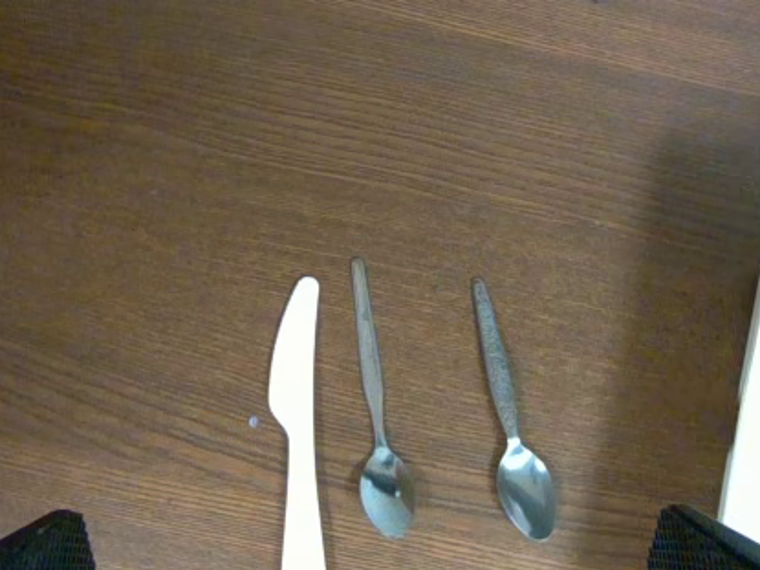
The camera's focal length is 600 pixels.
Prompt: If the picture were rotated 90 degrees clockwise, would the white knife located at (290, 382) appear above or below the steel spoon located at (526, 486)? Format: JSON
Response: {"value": "above"}

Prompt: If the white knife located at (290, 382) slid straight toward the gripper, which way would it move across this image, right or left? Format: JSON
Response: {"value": "right"}

